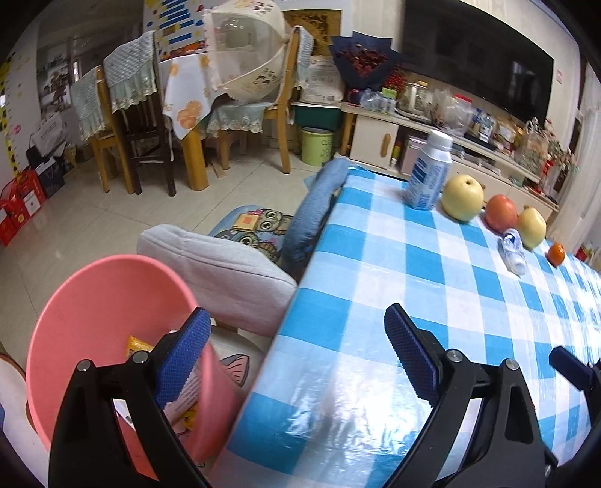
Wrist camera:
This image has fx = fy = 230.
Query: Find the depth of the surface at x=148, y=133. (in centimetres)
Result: 94.0 centimetres
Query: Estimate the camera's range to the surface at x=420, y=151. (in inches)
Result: 12.1 inches
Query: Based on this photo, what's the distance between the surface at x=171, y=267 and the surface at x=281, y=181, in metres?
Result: 1.129 metres
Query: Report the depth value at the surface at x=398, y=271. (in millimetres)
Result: 248 millimetres
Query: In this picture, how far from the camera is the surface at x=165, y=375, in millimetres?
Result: 63 millimetres
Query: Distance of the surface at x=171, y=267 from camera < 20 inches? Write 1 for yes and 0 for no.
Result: 1
